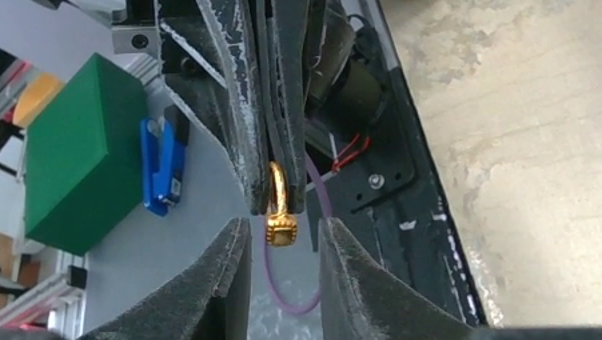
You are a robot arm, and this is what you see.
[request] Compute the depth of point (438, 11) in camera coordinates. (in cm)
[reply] 55.7 centimeters
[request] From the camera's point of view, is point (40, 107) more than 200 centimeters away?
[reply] Nope
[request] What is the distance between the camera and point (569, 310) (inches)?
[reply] 14.7 inches
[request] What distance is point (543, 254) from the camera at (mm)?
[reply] 398 millimeters
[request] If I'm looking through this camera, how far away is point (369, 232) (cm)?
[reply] 49.7 centimeters
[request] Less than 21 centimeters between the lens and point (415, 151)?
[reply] Nope
